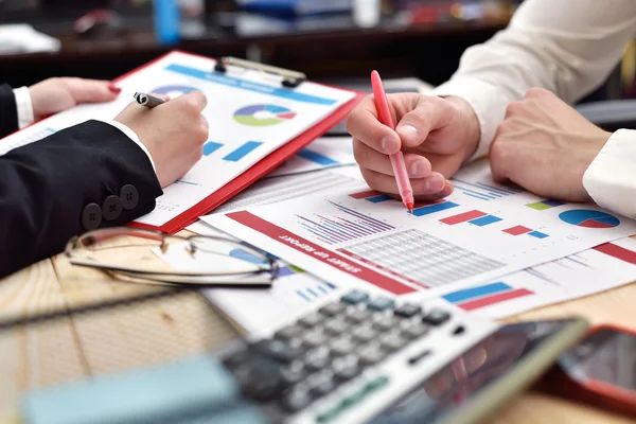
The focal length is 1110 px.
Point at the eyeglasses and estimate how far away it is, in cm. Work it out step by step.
Pixel: (156, 244)
Edge pixels: (67, 248), (277, 267)
Size in pixels = sqrt((277 - 67)**2 + (267 - 248)**2) = 211 px
Real size ~ 15.5 cm
Distance from the camera = focal length * real size / size in pixels = 1110 * 15.5 / 211 = 81.5 cm
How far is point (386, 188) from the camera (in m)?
0.96
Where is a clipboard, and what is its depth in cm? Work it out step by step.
Pixel: (266, 160)
Edge pixels: (145, 228), (325, 86)
Size in pixels = sqrt((325 - 145)**2 + (228 - 86)**2) = 229 px
Real size ~ 20.4 cm
Distance from the camera = focal length * real size / size in pixels = 1110 * 20.4 / 229 = 98.9 cm
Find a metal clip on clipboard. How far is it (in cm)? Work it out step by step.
Pixel: (263, 68)
Edge pixels: (216, 62), (305, 80)
Size in pixels = sqrt((305 - 216)**2 + (80 - 62)**2) = 91 px
Real size ~ 9.1 cm
Distance from the camera = focal length * real size / size in pixels = 1110 * 9.1 / 91 = 111.0 cm
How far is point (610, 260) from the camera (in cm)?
82.3
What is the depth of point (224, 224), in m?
0.89
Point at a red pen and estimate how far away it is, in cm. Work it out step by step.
Pixel: (395, 156)
Edge pixels: (373, 71), (410, 210)
Size in pixels = sqrt((410 - 373)**2 + (210 - 71)**2) = 144 px
Real size ~ 12.1 cm
Distance from the camera = focal length * real size / size in pixels = 1110 * 12.1 / 144 = 93.3 cm
